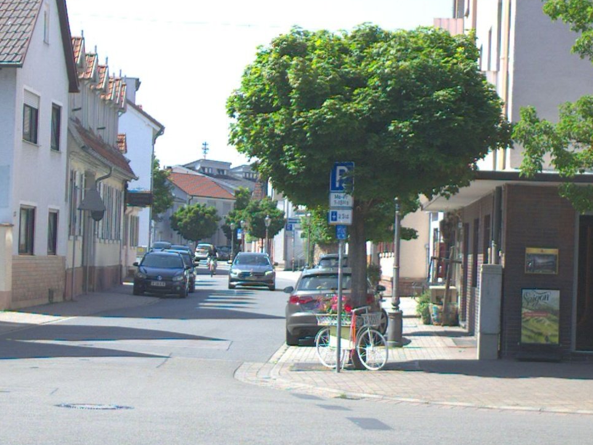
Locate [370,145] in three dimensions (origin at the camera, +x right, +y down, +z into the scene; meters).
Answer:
(1.05, -1.09, 30.01)

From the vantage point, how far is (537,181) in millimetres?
32832

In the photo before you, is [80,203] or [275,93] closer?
[275,93]

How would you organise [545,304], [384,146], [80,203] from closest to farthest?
[384,146], [545,304], [80,203]

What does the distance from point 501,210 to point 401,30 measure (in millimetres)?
10095

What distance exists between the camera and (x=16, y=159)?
1982 inches

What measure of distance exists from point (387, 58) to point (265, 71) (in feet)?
7.74

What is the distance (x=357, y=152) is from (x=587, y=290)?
503 cm

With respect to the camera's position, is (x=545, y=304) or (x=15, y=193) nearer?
(x=545, y=304)

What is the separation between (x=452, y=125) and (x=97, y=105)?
3729 centimetres

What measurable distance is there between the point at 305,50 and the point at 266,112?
1110 mm

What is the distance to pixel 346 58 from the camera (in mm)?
30456

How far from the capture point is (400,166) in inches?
1206

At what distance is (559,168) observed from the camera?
33.0m

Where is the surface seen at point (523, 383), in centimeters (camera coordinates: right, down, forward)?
(299, 212, 2793)

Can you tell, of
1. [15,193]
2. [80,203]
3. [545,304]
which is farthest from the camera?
[80,203]

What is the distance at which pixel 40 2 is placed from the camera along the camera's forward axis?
172 ft

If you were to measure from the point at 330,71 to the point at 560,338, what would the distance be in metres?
5.92

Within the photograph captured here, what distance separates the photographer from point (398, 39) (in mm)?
30930

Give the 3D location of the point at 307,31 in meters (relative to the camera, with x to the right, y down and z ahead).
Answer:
(0.16, -2.85, 31.65)

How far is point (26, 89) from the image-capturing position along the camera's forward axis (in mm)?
50275

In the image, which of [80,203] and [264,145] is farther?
[80,203]

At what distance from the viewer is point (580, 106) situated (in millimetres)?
33029
